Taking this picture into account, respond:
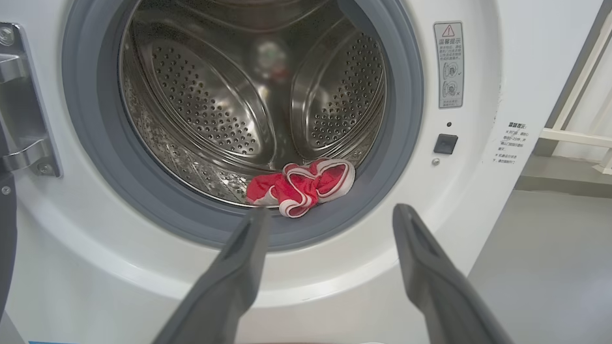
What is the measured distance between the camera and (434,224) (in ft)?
1.239

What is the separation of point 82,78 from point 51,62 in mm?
27

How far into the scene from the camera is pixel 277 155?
74.4 centimetres

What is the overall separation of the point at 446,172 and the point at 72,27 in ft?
1.264

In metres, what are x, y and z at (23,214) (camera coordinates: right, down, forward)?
(-0.290, 0.043, 0.336)

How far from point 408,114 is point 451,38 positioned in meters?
0.080

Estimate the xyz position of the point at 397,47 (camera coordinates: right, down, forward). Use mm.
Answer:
(84, -114, 288)

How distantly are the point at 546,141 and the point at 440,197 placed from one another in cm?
156.7

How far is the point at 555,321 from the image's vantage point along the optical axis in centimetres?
71.5

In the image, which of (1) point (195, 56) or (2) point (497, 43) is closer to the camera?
(2) point (497, 43)

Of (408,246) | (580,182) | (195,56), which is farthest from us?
(580,182)

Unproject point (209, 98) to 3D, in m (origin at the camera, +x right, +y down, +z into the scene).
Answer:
(-0.199, -0.154, 0.689)

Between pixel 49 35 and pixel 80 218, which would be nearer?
pixel 49 35

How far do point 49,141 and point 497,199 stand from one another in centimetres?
47.8

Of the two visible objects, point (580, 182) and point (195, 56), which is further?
point (580, 182)

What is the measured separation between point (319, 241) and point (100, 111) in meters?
0.271

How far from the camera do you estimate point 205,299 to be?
0.074 m

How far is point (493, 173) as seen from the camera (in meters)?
0.340

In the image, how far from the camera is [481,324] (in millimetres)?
58

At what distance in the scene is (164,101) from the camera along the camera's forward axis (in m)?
0.687

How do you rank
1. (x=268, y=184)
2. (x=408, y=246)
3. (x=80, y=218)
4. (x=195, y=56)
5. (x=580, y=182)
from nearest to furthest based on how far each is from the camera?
(x=408, y=246) < (x=80, y=218) < (x=268, y=184) < (x=195, y=56) < (x=580, y=182)

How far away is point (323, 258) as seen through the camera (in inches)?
16.24

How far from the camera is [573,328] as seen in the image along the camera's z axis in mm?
701
